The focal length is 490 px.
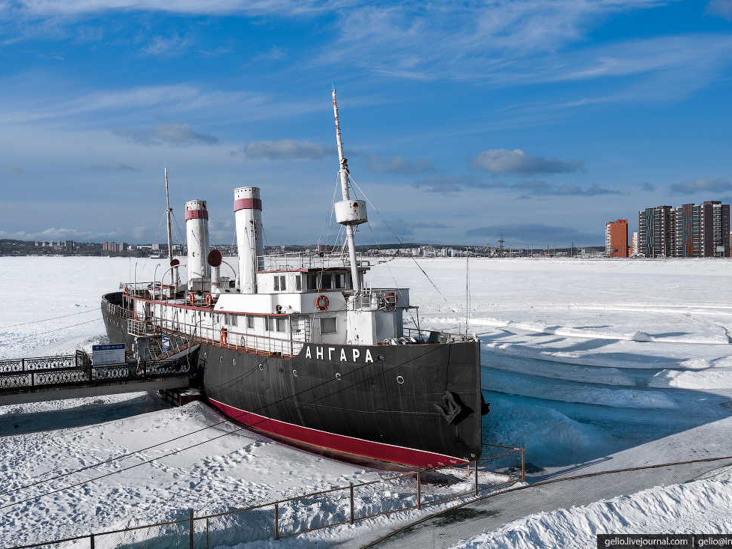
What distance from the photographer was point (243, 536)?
11424mm

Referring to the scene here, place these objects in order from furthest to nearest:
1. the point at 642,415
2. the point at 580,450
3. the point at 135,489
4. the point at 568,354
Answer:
the point at 568,354 > the point at 642,415 > the point at 580,450 > the point at 135,489

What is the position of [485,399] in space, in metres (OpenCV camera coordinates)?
(5.55, 5.81, 23.04)

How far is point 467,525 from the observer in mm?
11321

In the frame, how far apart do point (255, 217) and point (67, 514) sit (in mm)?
15429

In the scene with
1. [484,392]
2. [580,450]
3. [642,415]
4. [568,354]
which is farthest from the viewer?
[568,354]

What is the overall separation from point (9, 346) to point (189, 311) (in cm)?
1875

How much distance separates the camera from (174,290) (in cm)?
3242

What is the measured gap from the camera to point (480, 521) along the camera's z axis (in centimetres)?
1146

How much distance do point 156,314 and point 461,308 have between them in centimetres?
3038

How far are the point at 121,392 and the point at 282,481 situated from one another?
10.2 m

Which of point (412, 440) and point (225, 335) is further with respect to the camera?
point (225, 335)

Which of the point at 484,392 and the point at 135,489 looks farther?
the point at 484,392

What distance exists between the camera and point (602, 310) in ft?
161

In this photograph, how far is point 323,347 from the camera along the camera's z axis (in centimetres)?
1663

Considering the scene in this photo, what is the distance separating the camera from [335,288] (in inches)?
799

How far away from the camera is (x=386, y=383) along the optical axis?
615 inches

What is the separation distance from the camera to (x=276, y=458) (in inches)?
678

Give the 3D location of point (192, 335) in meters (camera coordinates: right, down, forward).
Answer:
(-8.93, 3.16, 25.14)

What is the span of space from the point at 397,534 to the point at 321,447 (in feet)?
24.7

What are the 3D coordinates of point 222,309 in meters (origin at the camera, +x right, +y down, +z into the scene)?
(-6.58, 1.62, 22.43)

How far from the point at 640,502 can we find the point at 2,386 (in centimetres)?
2280

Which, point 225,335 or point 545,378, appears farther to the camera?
point 545,378
